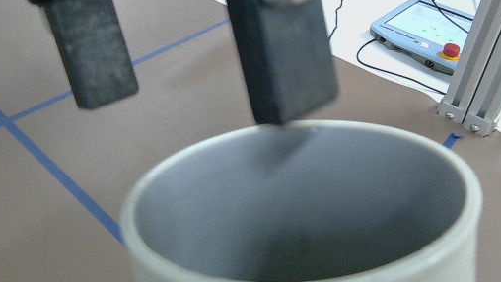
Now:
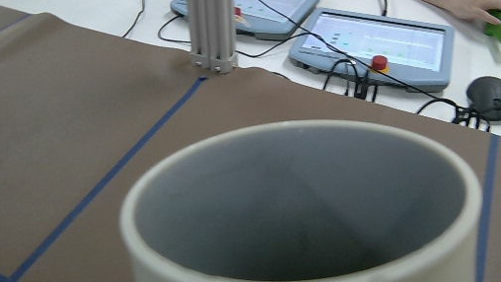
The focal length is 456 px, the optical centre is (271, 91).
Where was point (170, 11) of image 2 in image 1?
[367, 32]
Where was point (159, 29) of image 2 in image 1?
[357, 50]
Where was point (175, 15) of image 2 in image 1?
[373, 37]
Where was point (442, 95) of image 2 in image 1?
out of view
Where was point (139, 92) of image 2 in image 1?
hidden
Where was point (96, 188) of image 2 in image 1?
hidden
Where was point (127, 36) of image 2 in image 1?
hidden
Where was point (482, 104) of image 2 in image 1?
out of view
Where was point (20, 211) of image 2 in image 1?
hidden
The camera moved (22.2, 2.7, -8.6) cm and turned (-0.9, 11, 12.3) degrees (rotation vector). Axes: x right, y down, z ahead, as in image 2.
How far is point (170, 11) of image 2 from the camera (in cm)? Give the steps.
Same point in image 1: (367, 32)
Lens distortion: small
Without the rotation = (367, 32) rotated by (0.9, -11, -12.3) degrees = (264, 16)
Shift in x = 264 - 170 = 94 px
Pixels from centre = 264 - 271 = -7 px
Depth = (focal length × move right - pixels from centre × move ahead) / shift = (456 × 22.2 - (-7) × (-8.6)) / 94 = (10123.2 - 60.2) / 94 = 10063 / 94 = 107.1 cm
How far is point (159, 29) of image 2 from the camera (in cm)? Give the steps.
Same point in image 1: (357, 50)
Lens distortion: small
Without the rotation = (357, 50) rotated by (0.9, -11, -12.3) degrees = (258, 36)
Shift in x = 258 - 159 = 99 px
Pixels from centre = 258 - 271 = -13 px
Depth = (focal length × move right - pixels from centre × move ahead) / shift = (456 × 22.2 - (-13) × (-8.6)) / 99 = (10123.2 - 111.8) / 99 = 10011.4 / 99 = 101.1 cm
